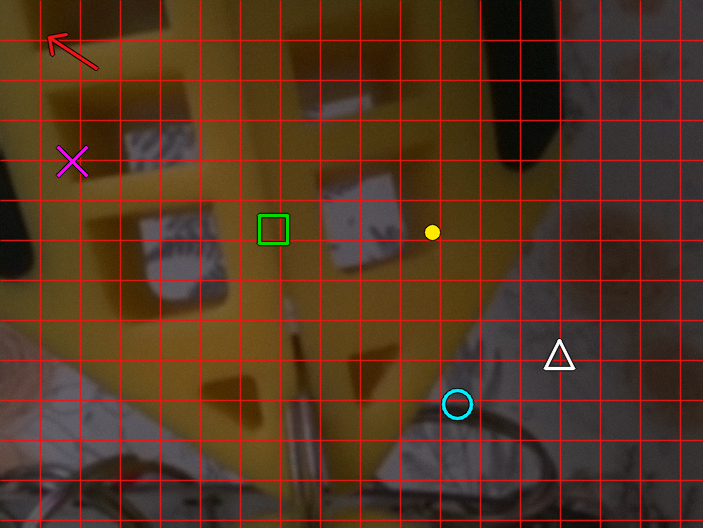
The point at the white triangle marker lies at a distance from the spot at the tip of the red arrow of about 248 mm.
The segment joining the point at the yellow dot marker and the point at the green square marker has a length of 15 mm.
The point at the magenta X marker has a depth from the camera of 80 mm.
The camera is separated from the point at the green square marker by 84 mm.
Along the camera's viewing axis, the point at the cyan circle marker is 278 mm out.
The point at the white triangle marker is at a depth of 307 mm.
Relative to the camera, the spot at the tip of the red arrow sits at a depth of 79 mm.
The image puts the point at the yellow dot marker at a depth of 88 mm.
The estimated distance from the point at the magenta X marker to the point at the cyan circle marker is 209 mm.
